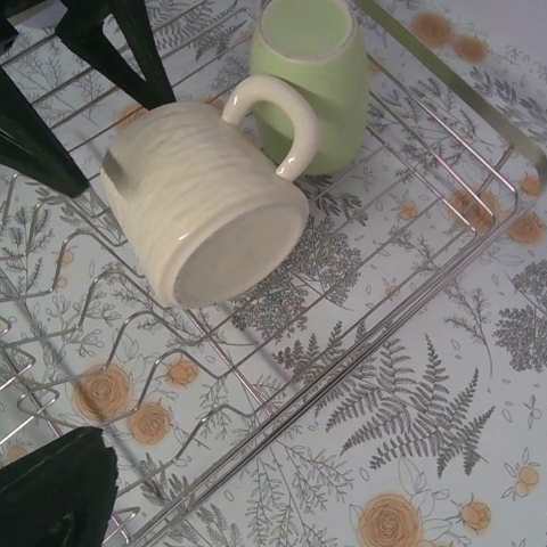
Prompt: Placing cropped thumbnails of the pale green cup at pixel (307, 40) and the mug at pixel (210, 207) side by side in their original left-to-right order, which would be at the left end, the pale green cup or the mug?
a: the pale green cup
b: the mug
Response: b: the mug

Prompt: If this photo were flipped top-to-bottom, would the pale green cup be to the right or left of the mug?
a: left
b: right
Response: b: right

